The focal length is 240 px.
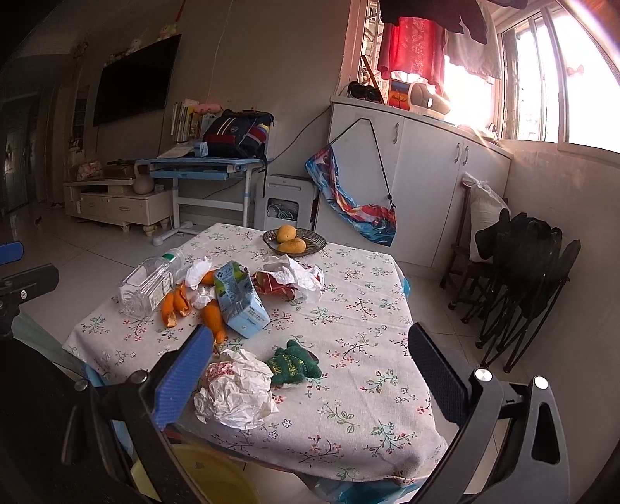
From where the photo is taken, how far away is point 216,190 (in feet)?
5.21

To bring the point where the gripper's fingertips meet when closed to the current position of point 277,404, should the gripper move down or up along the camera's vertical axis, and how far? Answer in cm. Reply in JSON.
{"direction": "down", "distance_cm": 11.1}

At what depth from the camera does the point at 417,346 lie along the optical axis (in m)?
0.09

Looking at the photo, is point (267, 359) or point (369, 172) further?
point (369, 172)

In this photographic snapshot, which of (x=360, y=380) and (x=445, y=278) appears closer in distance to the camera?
(x=360, y=380)

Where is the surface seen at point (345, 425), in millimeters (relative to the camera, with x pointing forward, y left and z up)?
(193, -34, -163)

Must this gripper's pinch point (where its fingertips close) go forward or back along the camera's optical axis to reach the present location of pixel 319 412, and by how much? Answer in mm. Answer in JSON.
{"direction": "forward", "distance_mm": 77}

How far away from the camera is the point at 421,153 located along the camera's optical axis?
1.14 meters

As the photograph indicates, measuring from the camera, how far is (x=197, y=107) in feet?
4.24

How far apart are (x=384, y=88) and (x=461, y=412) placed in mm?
1863

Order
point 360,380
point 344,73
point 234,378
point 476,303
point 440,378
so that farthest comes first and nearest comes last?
point 344,73, point 476,303, point 360,380, point 234,378, point 440,378

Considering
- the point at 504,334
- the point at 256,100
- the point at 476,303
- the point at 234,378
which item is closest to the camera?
the point at 234,378

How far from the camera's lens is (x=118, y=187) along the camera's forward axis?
1359mm

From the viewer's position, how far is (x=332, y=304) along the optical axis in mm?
389

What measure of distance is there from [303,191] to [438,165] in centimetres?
81.1

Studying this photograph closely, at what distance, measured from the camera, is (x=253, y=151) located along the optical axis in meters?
1.14

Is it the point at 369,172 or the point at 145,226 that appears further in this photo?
the point at 145,226

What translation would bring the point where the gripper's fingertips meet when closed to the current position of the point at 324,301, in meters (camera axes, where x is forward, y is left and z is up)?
(0.264, -0.022, -0.033)

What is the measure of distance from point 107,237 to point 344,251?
6.035 ft

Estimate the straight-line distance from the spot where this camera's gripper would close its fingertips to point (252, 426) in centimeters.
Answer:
14.0

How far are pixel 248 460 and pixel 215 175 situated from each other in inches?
47.87

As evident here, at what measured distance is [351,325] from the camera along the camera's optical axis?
34.6 centimetres

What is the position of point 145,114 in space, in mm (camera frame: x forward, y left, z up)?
(1410, 1426, 1260)

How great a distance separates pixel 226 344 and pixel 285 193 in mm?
1187

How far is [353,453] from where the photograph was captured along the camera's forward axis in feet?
0.56

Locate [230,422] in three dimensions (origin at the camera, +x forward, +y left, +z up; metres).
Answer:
(0.169, 0.072, -0.146)

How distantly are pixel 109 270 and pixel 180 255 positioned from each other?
112.7 centimetres
